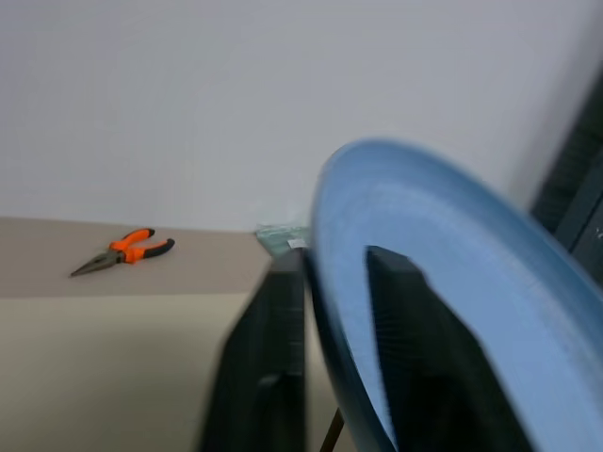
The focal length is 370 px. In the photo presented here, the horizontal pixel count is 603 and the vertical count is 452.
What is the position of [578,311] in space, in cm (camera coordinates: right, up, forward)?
(14.9, -4.5, 19.7)

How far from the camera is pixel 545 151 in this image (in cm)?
97.5

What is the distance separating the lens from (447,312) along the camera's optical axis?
0.234ft

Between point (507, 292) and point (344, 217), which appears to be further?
point (507, 292)

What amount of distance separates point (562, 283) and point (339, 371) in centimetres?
18.2

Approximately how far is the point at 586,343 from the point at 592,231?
77.2cm

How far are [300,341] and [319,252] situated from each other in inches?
1.36

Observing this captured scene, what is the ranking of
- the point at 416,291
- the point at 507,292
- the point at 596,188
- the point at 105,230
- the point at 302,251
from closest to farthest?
the point at 416,291 → the point at 302,251 → the point at 507,292 → the point at 105,230 → the point at 596,188

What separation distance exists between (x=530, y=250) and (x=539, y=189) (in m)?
0.918

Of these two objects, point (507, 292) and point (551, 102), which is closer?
point (507, 292)

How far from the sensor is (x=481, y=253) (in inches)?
8.03

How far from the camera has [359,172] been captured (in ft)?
0.541

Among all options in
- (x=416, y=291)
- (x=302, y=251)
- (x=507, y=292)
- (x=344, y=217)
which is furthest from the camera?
(x=507, y=292)

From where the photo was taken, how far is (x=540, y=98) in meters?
0.874

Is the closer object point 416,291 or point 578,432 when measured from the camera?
point 416,291

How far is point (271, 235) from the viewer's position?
26.05 inches

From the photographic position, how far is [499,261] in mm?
206

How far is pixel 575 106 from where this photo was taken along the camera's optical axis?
3.088ft

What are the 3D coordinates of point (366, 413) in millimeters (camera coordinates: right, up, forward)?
(14, -38, 76)

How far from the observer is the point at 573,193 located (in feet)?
2.850

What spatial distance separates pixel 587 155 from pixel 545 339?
2.859ft

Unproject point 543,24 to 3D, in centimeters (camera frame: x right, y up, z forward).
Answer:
(51.5, 43.7, 78.0)

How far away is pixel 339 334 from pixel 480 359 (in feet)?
0.100
